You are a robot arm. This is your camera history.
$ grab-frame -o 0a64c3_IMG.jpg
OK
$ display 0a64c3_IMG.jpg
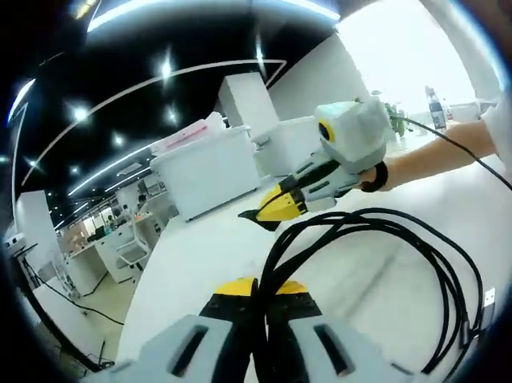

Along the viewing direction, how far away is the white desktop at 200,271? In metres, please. 0.236 m
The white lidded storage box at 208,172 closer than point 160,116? yes
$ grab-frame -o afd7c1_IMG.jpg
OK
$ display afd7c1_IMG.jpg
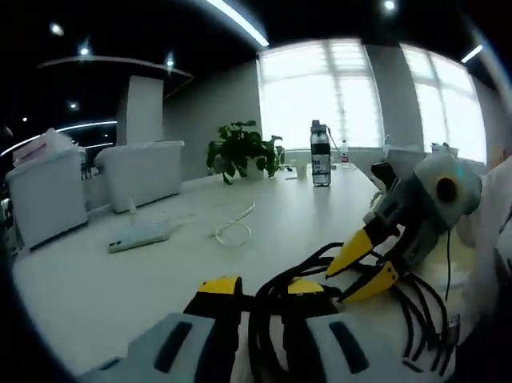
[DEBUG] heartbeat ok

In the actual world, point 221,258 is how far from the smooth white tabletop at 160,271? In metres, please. 0.092 m
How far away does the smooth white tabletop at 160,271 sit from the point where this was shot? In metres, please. 0.184 m
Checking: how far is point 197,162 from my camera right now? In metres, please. 3.179 m
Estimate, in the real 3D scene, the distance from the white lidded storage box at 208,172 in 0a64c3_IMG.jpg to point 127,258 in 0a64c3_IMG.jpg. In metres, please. 1.806 m
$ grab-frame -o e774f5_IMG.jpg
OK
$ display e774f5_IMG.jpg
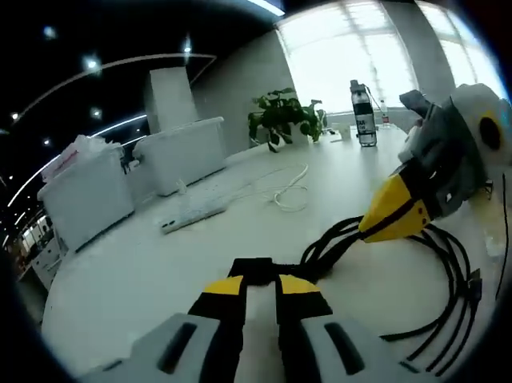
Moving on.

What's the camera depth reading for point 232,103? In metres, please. 2.947 m
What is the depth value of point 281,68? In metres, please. 2.055 m
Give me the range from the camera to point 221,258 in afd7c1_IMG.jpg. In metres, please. 0.220 m
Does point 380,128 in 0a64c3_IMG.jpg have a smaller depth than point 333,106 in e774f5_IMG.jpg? yes
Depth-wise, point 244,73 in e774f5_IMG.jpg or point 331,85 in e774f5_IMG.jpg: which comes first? point 331,85 in e774f5_IMG.jpg
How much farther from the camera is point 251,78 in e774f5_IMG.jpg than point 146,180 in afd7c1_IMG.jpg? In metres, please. 1.897 m
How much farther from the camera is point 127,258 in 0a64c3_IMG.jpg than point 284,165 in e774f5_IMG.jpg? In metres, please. 0.892 m
